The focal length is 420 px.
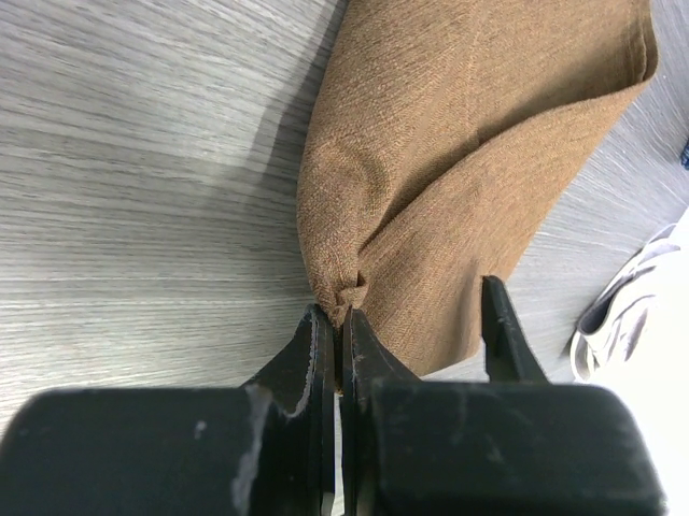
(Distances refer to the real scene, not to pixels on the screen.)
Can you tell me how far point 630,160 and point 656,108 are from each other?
1.89 inches

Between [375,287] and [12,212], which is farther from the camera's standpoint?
[375,287]

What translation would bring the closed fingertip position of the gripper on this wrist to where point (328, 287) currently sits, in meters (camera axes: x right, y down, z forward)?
(-0.002, -0.009, -0.002)

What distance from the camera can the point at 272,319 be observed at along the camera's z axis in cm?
19.6

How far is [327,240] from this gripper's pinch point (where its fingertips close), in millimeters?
26

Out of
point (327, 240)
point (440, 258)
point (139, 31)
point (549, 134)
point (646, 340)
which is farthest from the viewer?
point (646, 340)

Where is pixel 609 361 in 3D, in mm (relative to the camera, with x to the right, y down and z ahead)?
(392, 151, 621)

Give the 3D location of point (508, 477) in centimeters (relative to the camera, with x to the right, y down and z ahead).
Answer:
(1.2, 1.5, 3.0)

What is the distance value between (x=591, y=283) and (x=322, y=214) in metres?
0.480

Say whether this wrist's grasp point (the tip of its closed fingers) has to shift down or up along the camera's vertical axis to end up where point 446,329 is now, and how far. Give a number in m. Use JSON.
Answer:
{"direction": "down", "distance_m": 0.021}

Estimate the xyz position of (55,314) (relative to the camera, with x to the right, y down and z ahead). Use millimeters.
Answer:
(-92, 17, 132)

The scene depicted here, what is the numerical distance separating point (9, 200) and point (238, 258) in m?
0.075

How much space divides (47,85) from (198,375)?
123 mm

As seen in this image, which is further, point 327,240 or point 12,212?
point 327,240

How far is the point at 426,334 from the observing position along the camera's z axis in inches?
8.82

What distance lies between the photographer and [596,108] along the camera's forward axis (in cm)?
25.4

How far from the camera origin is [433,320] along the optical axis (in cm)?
22.4

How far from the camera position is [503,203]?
240 mm

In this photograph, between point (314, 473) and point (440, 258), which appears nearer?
point (314, 473)

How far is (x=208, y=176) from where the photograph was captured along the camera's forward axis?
14.3 cm

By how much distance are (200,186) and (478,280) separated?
6.73 inches

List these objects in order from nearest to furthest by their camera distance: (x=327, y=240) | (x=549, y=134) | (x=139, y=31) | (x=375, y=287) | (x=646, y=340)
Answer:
(x=139, y=31) → (x=327, y=240) → (x=375, y=287) → (x=549, y=134) → (x=646, y=340)

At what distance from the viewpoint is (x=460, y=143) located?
0.677 ft

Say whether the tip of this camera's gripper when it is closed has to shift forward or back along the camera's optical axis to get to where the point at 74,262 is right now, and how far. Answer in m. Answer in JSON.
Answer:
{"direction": "back", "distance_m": 0.020}

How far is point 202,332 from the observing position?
174mm

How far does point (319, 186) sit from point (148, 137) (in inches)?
2.25

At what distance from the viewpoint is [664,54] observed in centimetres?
32.6
